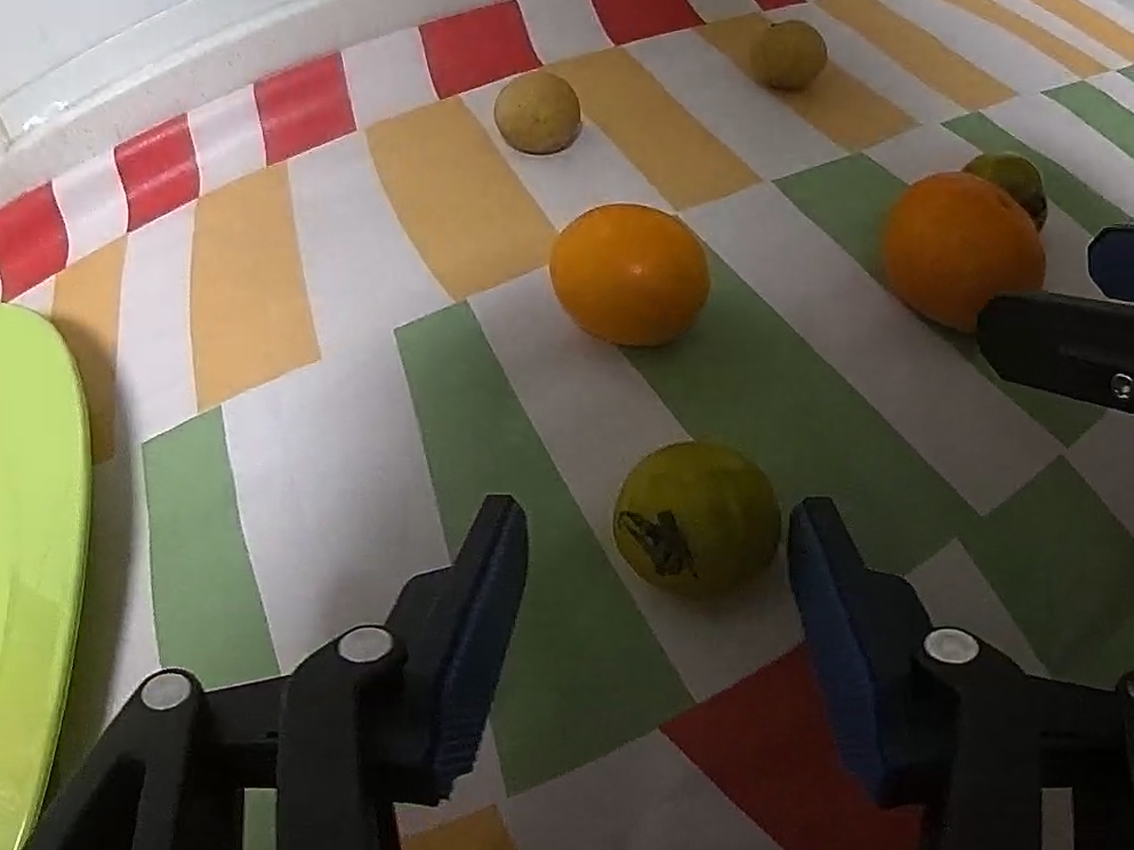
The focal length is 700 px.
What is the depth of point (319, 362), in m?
0.164
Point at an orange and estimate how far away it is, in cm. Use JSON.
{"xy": [629, 273], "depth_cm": 14.9}
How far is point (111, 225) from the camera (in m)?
0.208
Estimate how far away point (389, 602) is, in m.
0.123
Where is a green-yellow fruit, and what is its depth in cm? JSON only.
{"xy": [693, 515], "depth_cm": 11.2}
